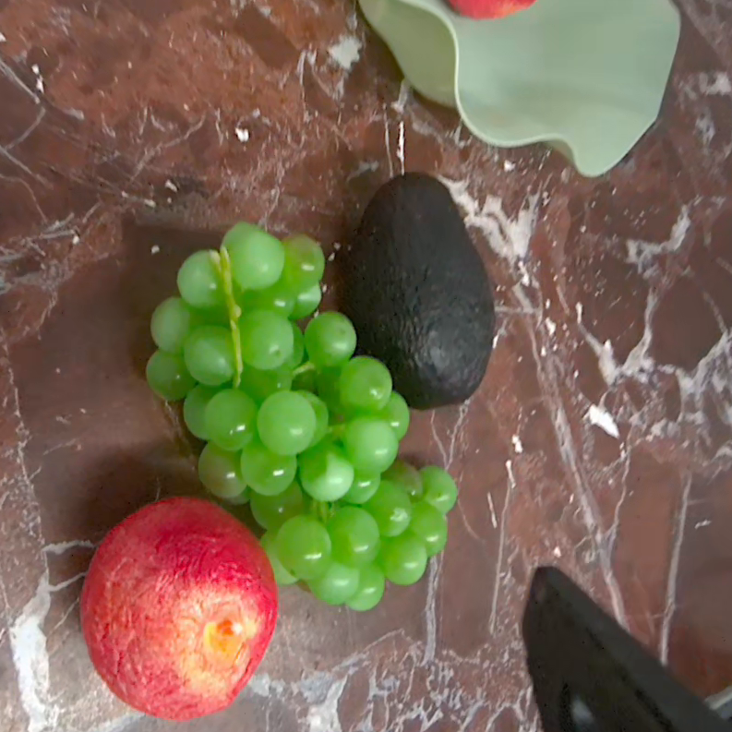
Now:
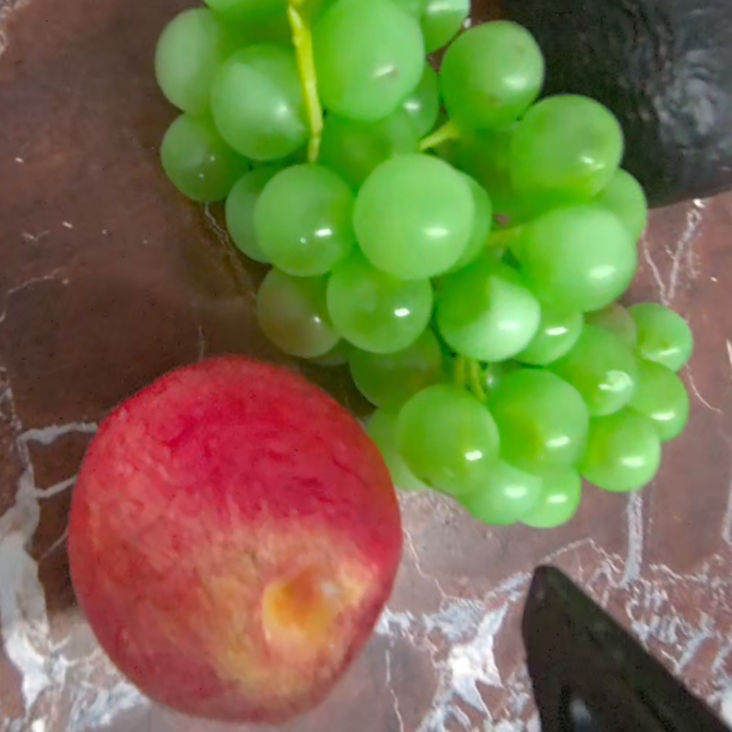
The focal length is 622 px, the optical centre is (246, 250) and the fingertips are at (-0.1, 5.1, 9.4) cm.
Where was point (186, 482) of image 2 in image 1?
[165, 565]
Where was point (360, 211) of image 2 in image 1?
[260, 418]
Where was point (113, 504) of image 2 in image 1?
[121, 581]
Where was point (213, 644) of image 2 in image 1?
[177, 657]
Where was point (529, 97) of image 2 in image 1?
[348, 355]
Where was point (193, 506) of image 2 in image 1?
[169, 578]
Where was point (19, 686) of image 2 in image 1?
[27, 727]
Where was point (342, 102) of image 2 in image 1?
[253, 361]
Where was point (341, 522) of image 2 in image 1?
[246, 589]
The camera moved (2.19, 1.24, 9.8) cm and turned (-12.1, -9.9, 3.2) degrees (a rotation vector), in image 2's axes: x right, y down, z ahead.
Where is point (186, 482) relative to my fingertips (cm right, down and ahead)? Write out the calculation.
In image 1: (165, 565)
Lens distortion: small
Corrected for the turn = (165, 565) rotated by (12.1, 9.9, -3.2) degrees = (288, 413)
Disparity in x = 288 - 186 = 102 px
Pixels from centre = 288 - 246 = 42 px
Depth = (focal length * move right - pixels from centre * move ahead) / disparity = (622 * 2.19 - 42 * 9.8) / 102 = (1362.18 - 411.6) / 102 = 950.58 / 102 = 9.3 cm
Right of the camera ~ -0.9 cm
Down from the camera ~ 3.2 cm
From the fingertips = (right, down, depth) - fingertips = (-0.9, 3.2, 9.3) - (-0.1, 5.1, 9.4) = (-0.8, -1.9, -0.1) cm
Would the fingertips close on that exact spot? maybe
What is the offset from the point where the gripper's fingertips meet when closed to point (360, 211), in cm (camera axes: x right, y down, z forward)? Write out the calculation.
In image 1: (260, 418)
Lens distortion: small, but non-square pixels can throw off triangulation
Depth ~ 9.6 cm
Right of the camera = (x - centre x) * depth / focal length = (360 - 246) * 9.6 / 622 = 1.8 cm
Down from the camera = (y - centre y) * depth / focal length = (211 - 250) * 9.6 / 622 = -0.6 cm
From the fingertips = (right, down, depth) - fingertips = (1.8, -0.6, 9.6) - (-0.1, 5.1, 9.4) = (1.9, -5.7, 0.2) cm
Would the fingertips close on that exact spot? no
